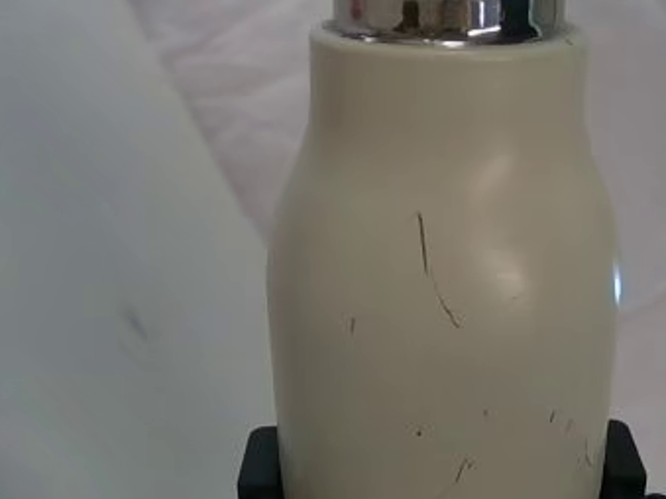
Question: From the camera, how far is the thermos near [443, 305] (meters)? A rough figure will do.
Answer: 0.12

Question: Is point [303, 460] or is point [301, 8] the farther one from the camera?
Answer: point [301, 8]

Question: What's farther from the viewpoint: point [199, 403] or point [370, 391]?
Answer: point [199, 403]

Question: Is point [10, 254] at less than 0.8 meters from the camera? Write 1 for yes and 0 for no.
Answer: 1

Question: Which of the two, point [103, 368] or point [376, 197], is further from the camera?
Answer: point [103, 368]

